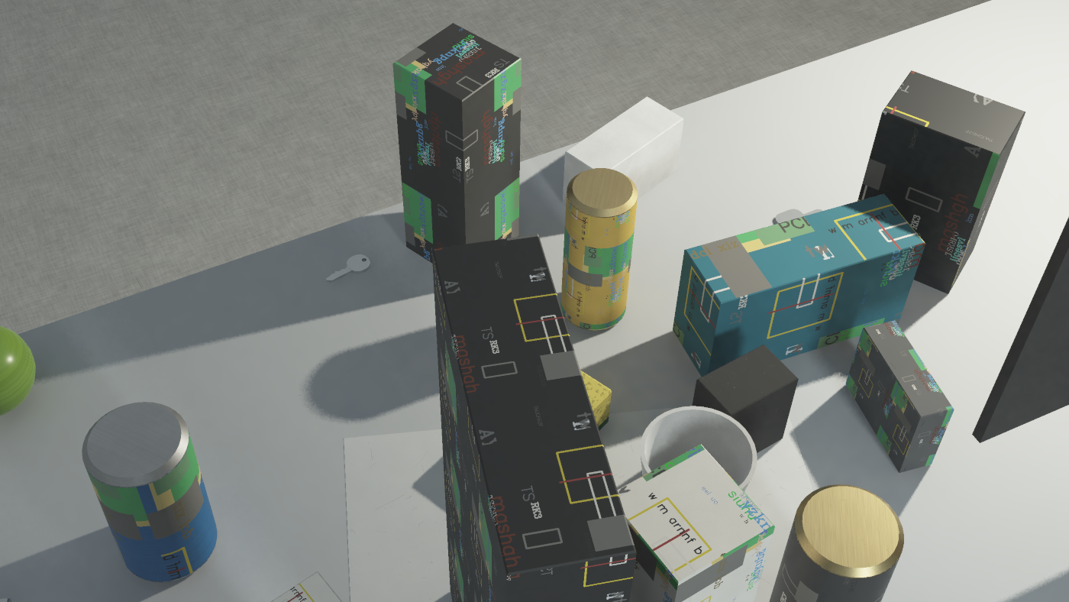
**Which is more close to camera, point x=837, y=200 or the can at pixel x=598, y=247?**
The can at pixel x=598, y=247 is nearer.

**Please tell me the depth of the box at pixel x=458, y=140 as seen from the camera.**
About 0.976 meters.

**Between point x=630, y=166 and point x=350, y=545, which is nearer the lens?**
It looks like point x=350, y=545 is nearer.

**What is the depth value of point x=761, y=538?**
Approximately 0.708 meters.

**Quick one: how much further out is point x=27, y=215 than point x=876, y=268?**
Around 1.061 meters, I think.

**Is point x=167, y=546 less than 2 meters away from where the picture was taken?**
yes

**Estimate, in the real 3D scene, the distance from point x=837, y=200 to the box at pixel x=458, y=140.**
They're about 0.379 meters apart.

